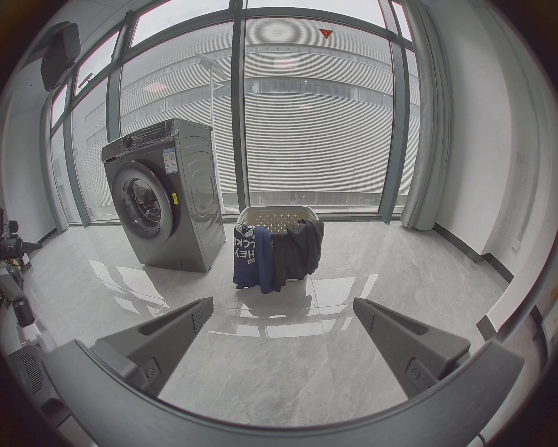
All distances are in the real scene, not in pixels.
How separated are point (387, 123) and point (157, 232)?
2.088 meters

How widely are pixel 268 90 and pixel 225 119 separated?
44.6 cm

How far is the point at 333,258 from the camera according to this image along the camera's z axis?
3.198 ft

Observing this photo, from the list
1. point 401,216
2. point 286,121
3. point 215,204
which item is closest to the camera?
point 215,204

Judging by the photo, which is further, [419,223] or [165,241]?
[419,223]

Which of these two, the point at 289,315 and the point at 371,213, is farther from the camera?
the point at 371,213

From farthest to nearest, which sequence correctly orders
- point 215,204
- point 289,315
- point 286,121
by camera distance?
point 286,121
point 215,204
point 289,315

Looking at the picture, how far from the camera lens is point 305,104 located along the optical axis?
1.082 metres

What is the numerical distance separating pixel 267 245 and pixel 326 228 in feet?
2.829

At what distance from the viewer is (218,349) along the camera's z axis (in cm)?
46.6

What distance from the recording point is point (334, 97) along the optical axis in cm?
104.5

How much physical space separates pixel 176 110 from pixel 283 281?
165.4 cm

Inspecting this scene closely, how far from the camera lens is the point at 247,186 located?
1394mm

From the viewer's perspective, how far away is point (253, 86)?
1.004 m

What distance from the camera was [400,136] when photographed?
106.2 centimetres

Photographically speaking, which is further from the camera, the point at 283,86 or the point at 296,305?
the point at 283,86

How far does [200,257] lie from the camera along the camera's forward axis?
2.585 ft

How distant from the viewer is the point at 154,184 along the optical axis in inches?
21.90

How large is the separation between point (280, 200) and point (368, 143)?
1.042m

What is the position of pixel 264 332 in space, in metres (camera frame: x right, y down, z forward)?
(-0.064, 0.457, 0.550)

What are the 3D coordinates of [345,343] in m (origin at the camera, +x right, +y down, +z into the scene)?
(0.268, 0.488, 0.482)

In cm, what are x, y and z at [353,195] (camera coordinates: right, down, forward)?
(77.0, -28.8, 147.2)

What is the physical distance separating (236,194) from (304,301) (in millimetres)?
1124
